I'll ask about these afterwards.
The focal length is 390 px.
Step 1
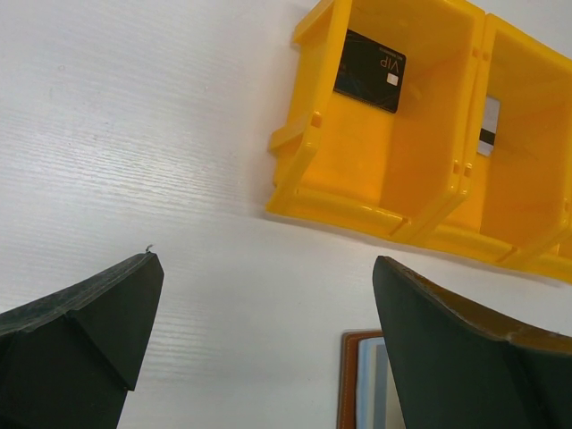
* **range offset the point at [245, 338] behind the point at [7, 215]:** 2.3 inches
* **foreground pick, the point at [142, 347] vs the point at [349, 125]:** the point at [142, 347]
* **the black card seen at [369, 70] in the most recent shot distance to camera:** 13.0 inches
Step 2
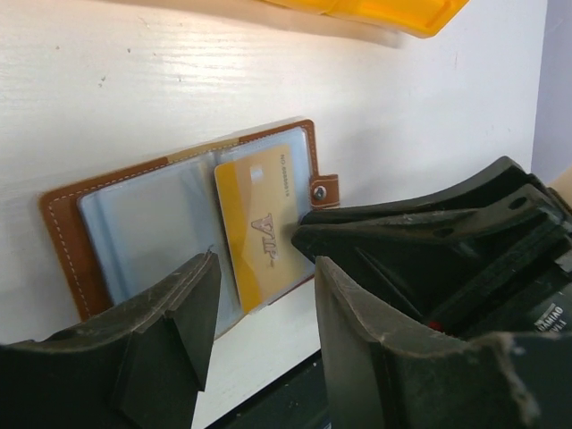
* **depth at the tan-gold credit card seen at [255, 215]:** 8.3 inches
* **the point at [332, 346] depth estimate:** 3.8 inches
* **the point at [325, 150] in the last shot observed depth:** 10.4 inches
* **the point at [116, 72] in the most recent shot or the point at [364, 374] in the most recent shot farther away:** the point at [116, 72] in the most recent shot
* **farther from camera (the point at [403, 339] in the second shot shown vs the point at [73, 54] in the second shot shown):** the point at [73, 54] in the second shot shown
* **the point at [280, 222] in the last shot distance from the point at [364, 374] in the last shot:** 6.6 inches
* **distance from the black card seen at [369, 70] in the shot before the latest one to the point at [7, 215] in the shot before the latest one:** 11.4 inches
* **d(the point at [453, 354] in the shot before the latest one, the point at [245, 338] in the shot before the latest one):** 9.2 inches
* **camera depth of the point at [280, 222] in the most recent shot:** 8.9 inches
